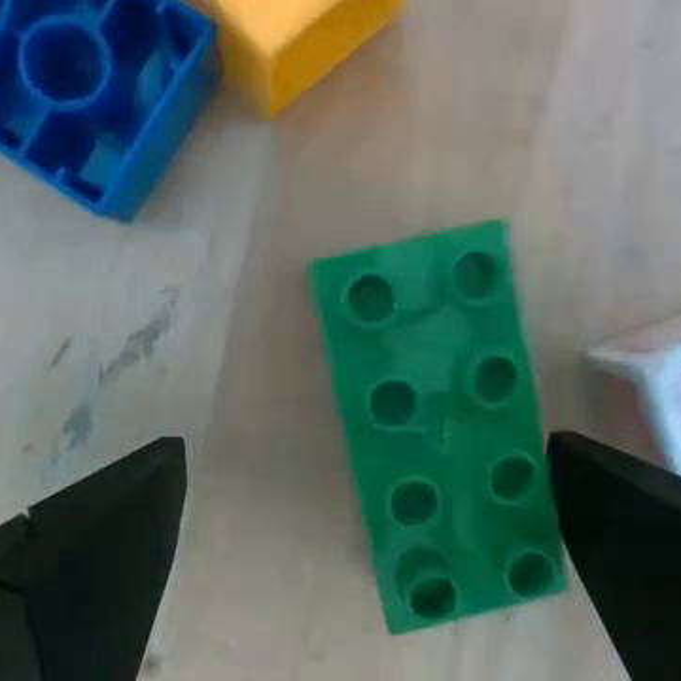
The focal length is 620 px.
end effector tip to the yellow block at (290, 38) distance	7 cm.
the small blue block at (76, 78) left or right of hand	Left.
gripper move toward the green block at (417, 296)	Right: 1 cm, up: 3 cm, back: 1 cm.
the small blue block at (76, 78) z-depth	9 cm.
